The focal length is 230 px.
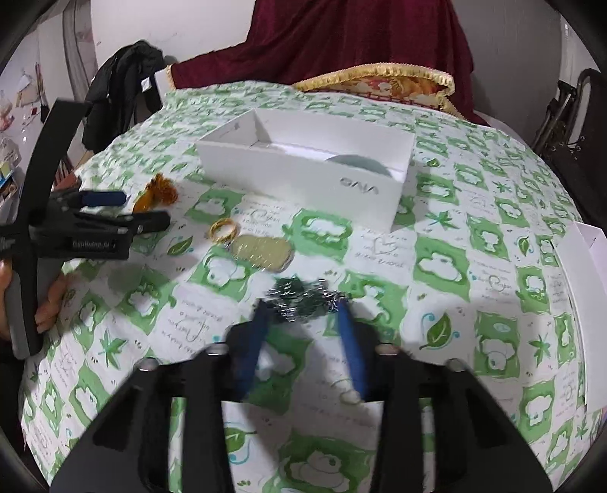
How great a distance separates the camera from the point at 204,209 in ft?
0.618

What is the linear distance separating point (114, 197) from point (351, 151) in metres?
0.270

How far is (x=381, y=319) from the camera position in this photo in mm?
121

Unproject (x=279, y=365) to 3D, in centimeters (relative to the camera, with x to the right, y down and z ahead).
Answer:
(-1.2, 6.0, 10.8)

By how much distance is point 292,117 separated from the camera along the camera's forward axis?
226 mm

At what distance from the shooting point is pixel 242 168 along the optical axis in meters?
0.185

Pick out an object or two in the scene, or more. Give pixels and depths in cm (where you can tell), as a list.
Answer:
- gold ring (224, 229)
- pale pendant (262, 248): 15.8 cm
- maroon drape (360, 34)
- box (303, 178): 16.3 cm

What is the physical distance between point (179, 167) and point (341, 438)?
0.968ft

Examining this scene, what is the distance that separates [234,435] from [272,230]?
13.5 centimetres

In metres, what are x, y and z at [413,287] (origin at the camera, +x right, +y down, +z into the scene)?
(0.070, 0.025, 0.132)

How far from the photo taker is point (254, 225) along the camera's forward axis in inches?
6.79

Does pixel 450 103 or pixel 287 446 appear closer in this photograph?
pixel 287 446

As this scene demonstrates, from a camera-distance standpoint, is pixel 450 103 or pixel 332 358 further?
pixel 450 103

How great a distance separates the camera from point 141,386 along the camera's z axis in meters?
0.048

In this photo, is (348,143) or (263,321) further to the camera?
(348,143)

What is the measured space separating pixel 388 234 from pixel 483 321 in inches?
3.65

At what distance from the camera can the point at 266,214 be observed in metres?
0.179

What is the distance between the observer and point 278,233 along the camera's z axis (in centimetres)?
16.6
